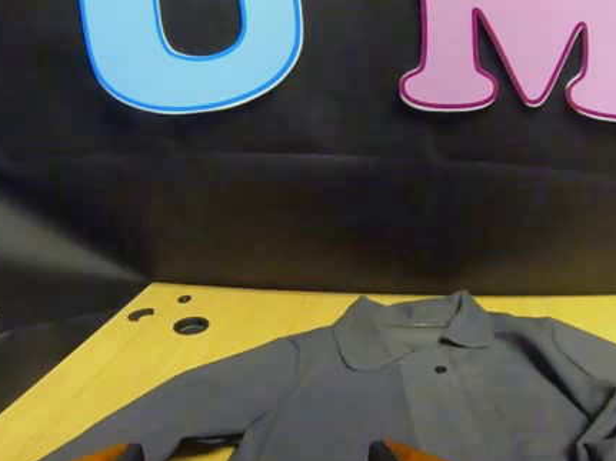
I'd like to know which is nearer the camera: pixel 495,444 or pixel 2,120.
pixel 495,444
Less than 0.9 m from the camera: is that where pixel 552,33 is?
yes
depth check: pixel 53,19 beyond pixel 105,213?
no
